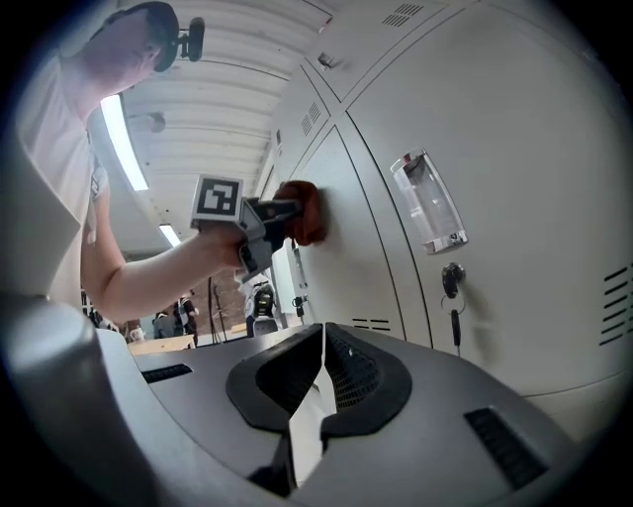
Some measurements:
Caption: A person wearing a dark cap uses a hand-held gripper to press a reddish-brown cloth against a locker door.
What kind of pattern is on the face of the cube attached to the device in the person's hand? A black-and-white square marker
Is the spot at 334,342 further back in the scene than the spot at 235,154? Reply YES or NO. NO
Which of the spot at 417,161 or the spot at 356,260 is the shorter distance from the camera? The spot at 417,161
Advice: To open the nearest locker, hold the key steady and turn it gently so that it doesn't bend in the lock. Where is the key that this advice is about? In the lock below the clear plastic holder
Is the spot at 365,165 farther from the camera than the cloth at 311,218, or is it the other way around? The cloth at 311,218
Can you estimate how far the cloth at 311,218 is from the spot at 235,154? About 208.6 cm
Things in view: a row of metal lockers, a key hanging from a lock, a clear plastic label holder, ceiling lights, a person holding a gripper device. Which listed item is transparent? Holder
